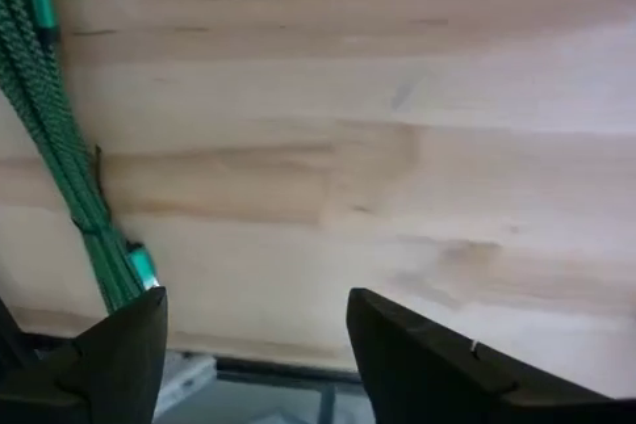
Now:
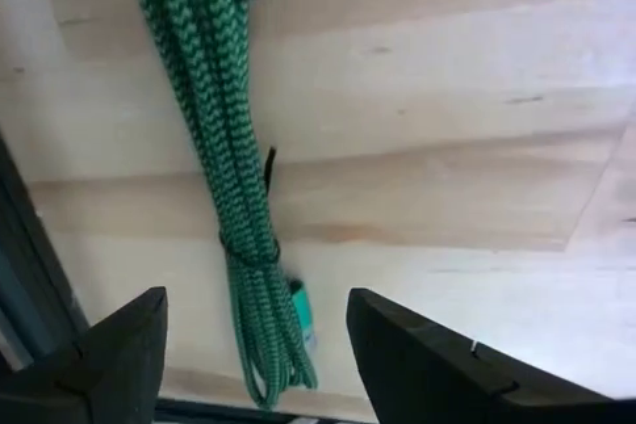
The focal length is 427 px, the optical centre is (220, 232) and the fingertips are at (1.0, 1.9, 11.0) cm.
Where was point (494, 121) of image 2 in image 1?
[252, 135]
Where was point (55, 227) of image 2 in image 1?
out of view
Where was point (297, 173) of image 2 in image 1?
[121, 162]
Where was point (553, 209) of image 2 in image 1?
[303, 197]
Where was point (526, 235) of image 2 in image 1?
[290, 214]
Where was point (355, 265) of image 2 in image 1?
[177, 232]
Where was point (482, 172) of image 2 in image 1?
[252, 169]
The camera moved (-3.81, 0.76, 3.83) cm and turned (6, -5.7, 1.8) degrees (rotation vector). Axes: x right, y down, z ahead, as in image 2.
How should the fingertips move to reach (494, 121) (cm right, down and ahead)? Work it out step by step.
Same point in image 1: (252, 135)
Lens distortion: small
With the camera's turn undone = (252, 135) rotated by (-6, 5.7, -1.8) degrees = (292, 179)
Shift in x = 292 - 494 = -202 px
Pixels from centre = 292 - 220 = 72 px
Depth = (focal length * move right - pixels from centre * move ahead) / shift = (427 * (-3.81) - 72 * 3.83) / (-202) = (-1626.87 - 275.76) / (-202) = -1902.63 / (-202) = 9.4 cm
Right of the camera = (x - centre x) * depth / focal length = (494 - 220) * 9.4 / 427 = 6.0 cm
Down from the camera = (y - centre y) * depth / focal length = (121 - 232) * 9.4 / 427 = -2.4 cm
Offset = (right, down, depth) - fingertips = (6.0, -2.4, 9.4) - (1.0, 1.9, 11.0) = (5.0, -4.3, -1.6) cm
Between the fingers? no
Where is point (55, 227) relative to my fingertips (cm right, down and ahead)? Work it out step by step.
Same point in image 1: out of view, so can't triangulate
Depth ≈ 13.6 cm
Right of the camera = (x - centre x) * depth / focal length = (55 - 220) * 13.6 / 427 = -5.3 cm
Down from the camera = (y - centre y) * depth / focal length = (227 - 232) * 13.6 / 427 = -0.2 cm
Offset = (right, down, depth) - fingertips = (-5.3, -0.2, 13.6) - (1.0, 1.9, 11.0) = (-6.3, -2.1, 2.6) cm
Between the fingers? no
